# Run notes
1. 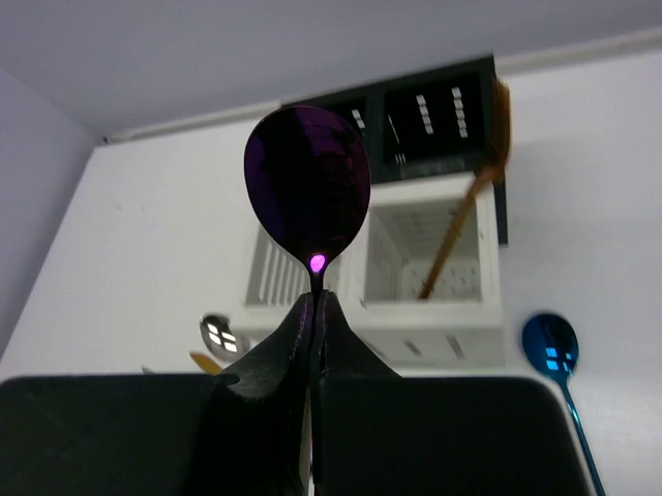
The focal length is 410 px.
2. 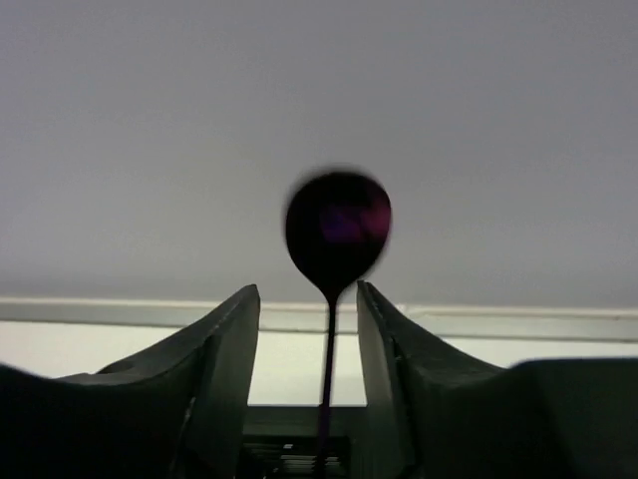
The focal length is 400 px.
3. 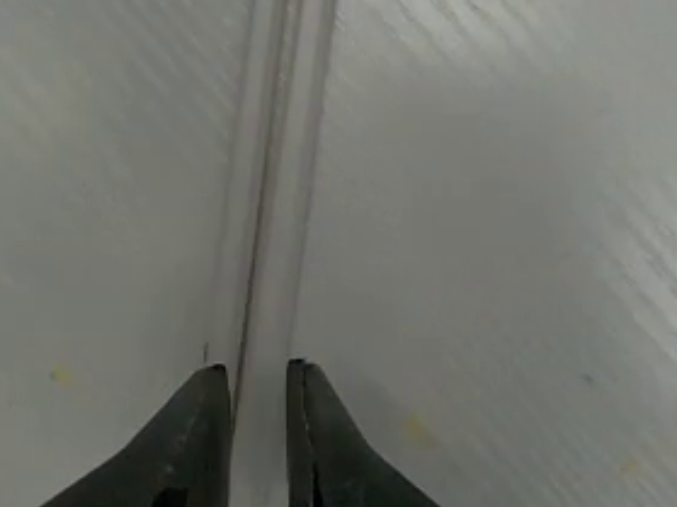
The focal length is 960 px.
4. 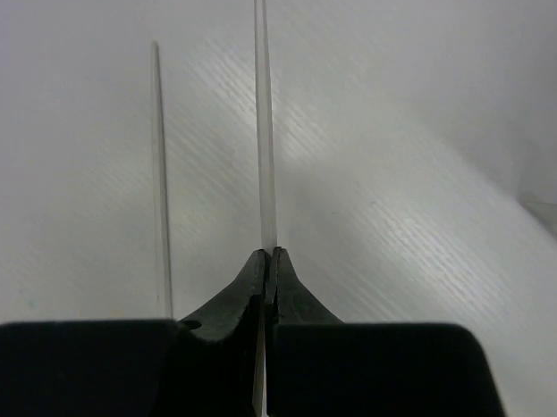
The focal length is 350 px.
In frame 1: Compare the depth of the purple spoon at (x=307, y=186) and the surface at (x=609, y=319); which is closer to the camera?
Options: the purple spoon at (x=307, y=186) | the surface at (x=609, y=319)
the purple spoon at (x=307, y=186)
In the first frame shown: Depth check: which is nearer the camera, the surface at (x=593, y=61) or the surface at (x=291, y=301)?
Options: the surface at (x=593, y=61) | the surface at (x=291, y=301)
the surface at (x=291, y=301)
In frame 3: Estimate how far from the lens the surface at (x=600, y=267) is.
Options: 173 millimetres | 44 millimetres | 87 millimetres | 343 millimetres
173 millimetres
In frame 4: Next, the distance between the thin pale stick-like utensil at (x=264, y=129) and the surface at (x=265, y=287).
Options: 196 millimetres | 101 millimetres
101 millimetres
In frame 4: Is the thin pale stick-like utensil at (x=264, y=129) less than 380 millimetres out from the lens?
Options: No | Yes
Yes
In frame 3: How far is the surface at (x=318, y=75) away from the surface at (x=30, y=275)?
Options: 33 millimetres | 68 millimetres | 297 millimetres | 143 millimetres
68 millimetres
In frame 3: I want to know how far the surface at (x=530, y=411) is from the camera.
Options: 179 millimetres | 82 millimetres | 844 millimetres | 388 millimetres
179 millimetres
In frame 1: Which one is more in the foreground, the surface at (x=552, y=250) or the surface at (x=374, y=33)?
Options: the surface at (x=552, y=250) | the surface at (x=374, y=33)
the surface at (x=552, y=250)
